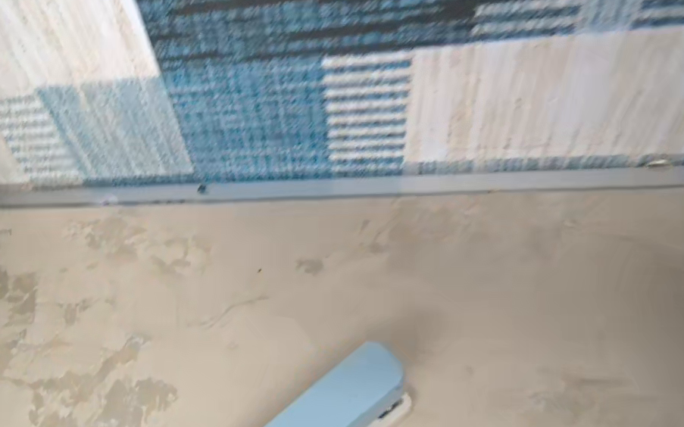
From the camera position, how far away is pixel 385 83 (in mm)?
455

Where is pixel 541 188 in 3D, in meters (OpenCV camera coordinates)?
(0.164, -0.017, 0.492)

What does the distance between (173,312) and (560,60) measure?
1.166 feet

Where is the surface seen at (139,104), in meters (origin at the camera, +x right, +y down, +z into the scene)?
(-0.191, -0.096, 0.465)

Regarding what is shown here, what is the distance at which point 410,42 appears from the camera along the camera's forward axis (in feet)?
1.412

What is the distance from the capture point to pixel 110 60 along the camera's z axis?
1.417ft

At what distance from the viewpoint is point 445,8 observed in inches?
16.18

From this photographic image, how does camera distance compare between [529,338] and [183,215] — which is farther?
[183,215]

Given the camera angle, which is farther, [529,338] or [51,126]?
[51,126]

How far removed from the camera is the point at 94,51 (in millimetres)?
425

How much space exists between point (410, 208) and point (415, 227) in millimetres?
19

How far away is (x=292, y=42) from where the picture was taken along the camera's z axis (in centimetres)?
42.6

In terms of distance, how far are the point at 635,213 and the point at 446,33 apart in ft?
0.687

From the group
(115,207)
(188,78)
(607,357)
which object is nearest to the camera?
(607,357)

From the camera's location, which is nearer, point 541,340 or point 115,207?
point 541,340

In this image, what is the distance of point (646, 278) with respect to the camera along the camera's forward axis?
439 millimetres

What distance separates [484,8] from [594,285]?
0.210 m

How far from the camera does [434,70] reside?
44.6 cm

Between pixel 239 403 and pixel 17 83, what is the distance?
0.345 m

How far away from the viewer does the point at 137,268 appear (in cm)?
45.0

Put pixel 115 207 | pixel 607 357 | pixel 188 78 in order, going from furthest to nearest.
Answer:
pixel 115 207
pixel 188 78
pixel 607 357

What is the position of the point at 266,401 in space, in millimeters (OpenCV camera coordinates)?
(-59, 136, 379)

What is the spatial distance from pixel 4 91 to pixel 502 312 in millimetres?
479
